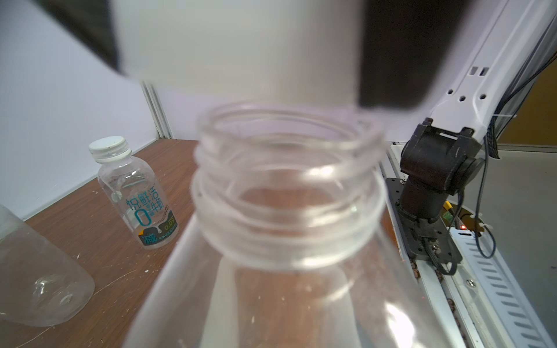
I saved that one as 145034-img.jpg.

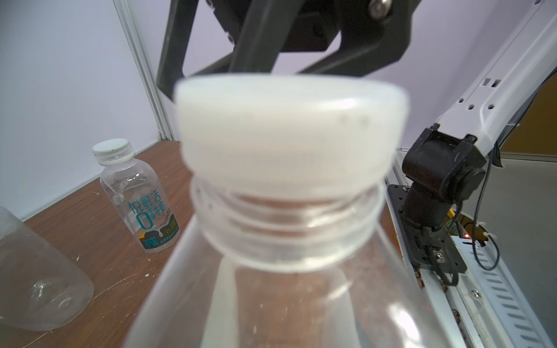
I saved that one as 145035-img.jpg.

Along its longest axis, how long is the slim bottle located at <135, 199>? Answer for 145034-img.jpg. 6.5 inches
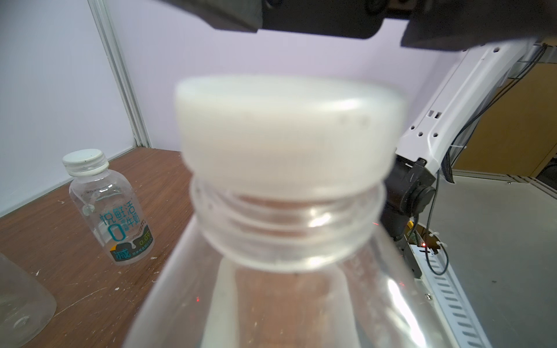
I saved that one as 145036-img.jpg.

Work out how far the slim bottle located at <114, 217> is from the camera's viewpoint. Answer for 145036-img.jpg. 10.3 inches
